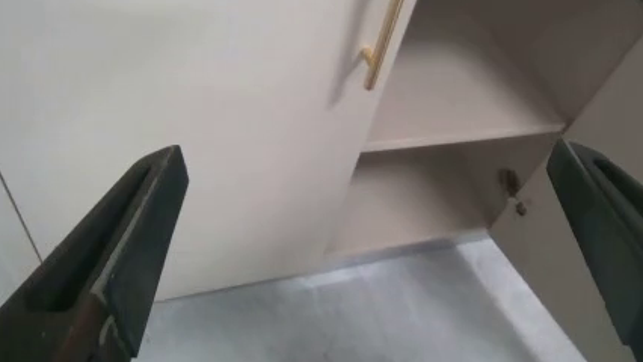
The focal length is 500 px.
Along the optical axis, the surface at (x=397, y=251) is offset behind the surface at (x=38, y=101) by 23.1 inches.
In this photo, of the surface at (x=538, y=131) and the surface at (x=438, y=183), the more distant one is the surface at (x=438, y=183).
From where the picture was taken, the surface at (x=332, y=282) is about 39.0 inches away.
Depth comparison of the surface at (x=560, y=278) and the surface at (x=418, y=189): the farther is the surface at (x=418, y=189).
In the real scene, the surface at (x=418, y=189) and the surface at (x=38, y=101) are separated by 29.3 inches, point to point.
